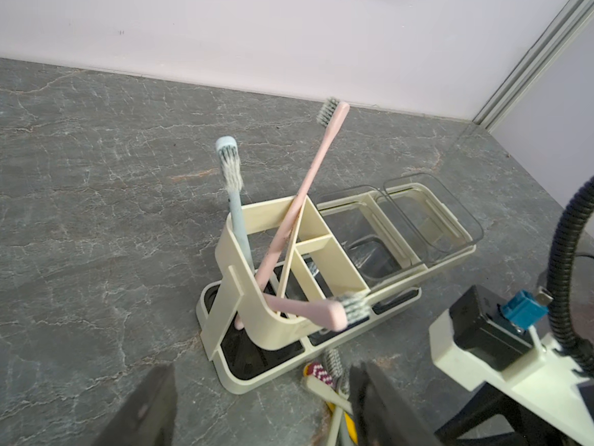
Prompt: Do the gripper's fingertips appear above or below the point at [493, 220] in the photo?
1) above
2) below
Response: 2)

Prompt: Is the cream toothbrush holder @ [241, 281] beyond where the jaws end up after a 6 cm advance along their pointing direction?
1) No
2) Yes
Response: 2)

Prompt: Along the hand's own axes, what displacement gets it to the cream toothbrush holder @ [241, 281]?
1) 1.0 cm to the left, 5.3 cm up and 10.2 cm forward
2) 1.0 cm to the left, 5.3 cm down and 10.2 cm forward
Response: 2)

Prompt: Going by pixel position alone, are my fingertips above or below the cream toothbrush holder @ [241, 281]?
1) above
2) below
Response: 2)

